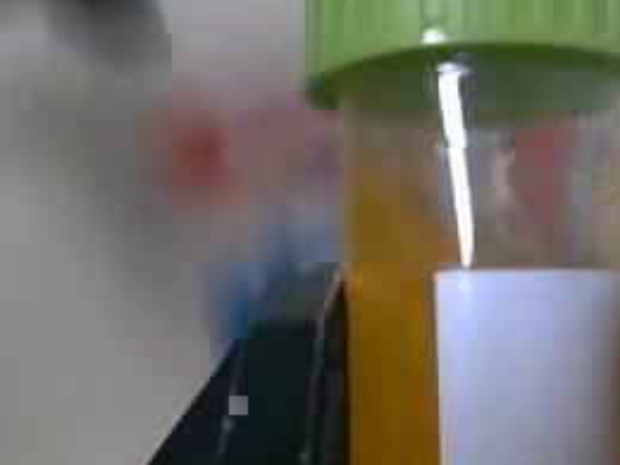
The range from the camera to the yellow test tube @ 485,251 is 3.1in.
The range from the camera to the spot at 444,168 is 3.2in.
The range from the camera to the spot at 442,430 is 3.1in.
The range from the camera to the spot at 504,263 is 3.1in.
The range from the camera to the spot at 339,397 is 3.1in.
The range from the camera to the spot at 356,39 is 3.2in.
